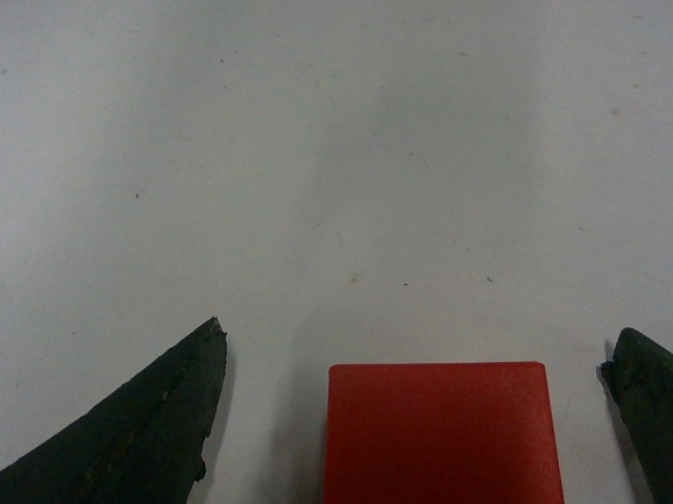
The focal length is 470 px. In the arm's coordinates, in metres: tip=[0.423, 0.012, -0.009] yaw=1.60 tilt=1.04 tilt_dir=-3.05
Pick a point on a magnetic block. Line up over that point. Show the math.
Magnetic block: pixel (440, 435)
Going straight down, the gripper lands at: (420, 352)
Offset right in the picture ≈ 0.003 m
Offset up in the picture ≈ -0.021 m
Picture right, in the arm's axes = (cos(yaw), sin(yaw)) = (cos(1.60), sin(1.60)) = (-0.029, 1.000)
Picture up, in the arm's axes = (-sin(yaw), cos(yaw)) = (-1.000, -0.029)
Move = offset right × picture right + offset up × picture up = 0.003 × (-0.029, 1.000) + (-0.021) × (-1.000, -0.029) = (0.021, 0.004) m
New position = tip + move = (0.423, 0.012) + (0.021, 0.004) = (0.444, 0.016) m
Distance to move = √(0.021² + 0.004²) = 0.021 m
Lined up before the move (within 0.02 m)? 0.021 ≥ 0.02, so no
